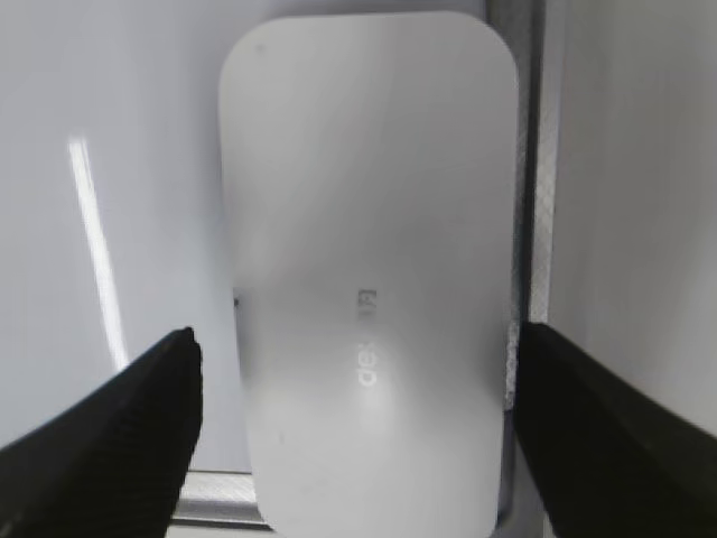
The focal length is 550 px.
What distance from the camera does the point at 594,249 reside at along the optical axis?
148mm

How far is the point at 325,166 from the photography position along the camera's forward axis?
114 millimetres

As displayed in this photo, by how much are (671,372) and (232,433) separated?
12.9cm

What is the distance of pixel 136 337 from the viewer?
0.165 meters

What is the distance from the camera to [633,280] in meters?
0.149

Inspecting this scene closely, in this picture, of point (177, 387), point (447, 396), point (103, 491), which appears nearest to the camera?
point (103, 491)

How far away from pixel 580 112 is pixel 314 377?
9.2 centimetres

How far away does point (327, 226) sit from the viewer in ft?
0.384

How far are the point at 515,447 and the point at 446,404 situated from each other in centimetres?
4.0

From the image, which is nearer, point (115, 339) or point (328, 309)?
point (328, 309)

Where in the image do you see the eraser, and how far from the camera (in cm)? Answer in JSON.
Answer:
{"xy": [370, 258], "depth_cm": 11.8}

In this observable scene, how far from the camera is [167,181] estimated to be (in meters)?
0.150

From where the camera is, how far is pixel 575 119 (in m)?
0.138

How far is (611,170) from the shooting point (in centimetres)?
14.1

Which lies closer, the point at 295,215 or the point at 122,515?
the point at 122,515

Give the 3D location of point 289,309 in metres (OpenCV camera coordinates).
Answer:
(-0.016, 0.014, 0.123)

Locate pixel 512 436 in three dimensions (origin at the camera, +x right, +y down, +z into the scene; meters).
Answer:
(0.042, 0.052, 0.152)
